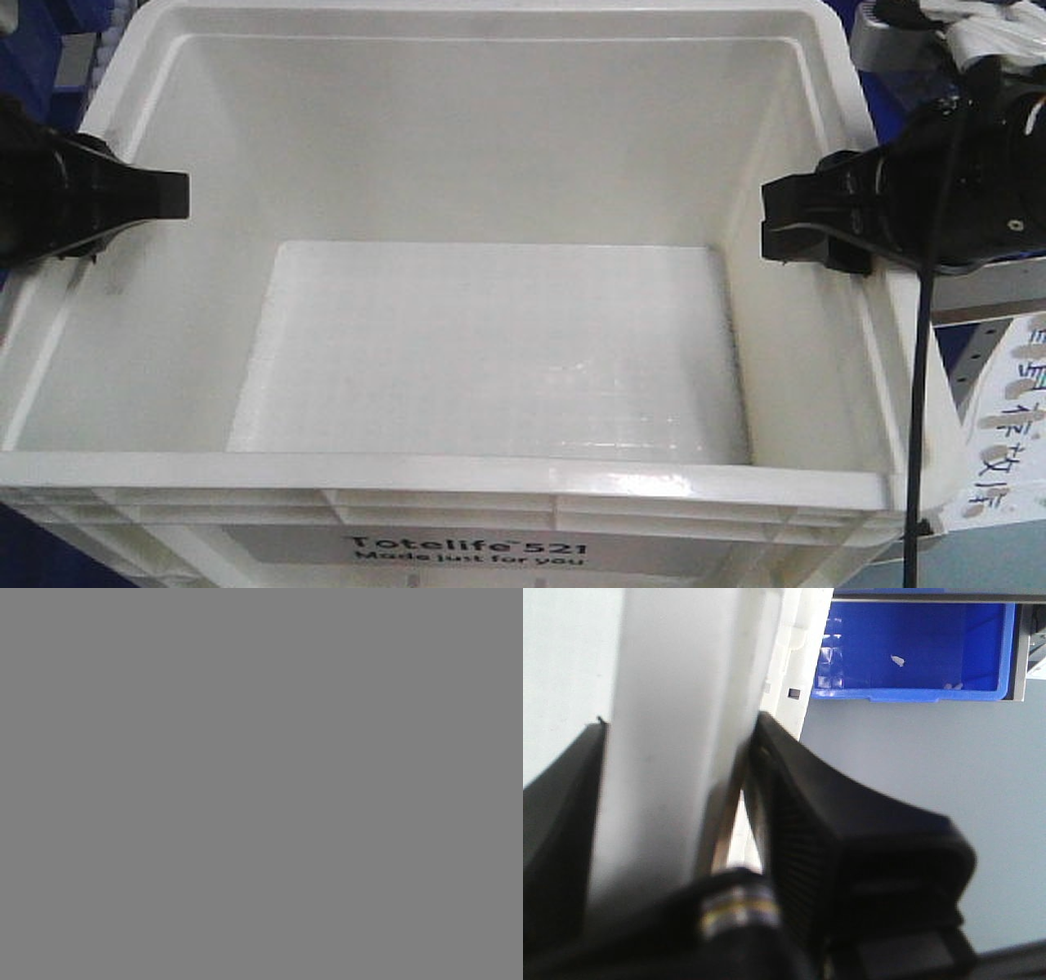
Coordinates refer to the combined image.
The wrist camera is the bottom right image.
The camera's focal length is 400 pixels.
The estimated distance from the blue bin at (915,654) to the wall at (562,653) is 74 cm.
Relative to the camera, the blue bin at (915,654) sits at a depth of 87 cm.
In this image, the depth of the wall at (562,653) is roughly 31 cm.
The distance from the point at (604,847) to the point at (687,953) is 4 cm.
